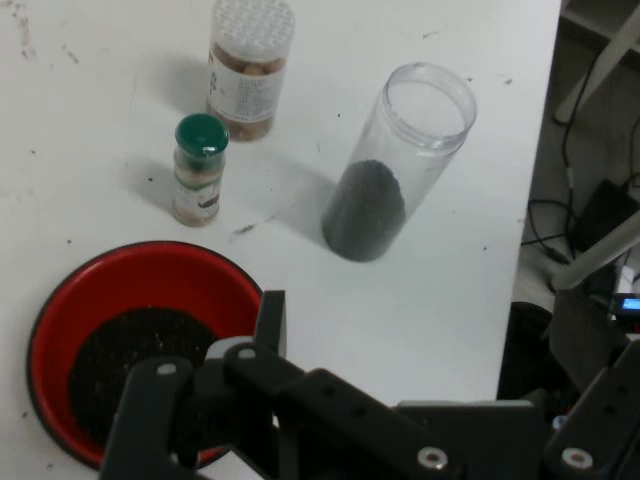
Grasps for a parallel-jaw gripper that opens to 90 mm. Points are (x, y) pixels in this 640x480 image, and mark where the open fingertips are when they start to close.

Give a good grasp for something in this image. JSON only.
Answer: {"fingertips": [[360, 100], [470, 159]]}

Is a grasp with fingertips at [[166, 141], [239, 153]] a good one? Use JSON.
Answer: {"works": true}

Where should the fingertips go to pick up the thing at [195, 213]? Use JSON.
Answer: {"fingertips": [[160, 156], [241, 163]]}

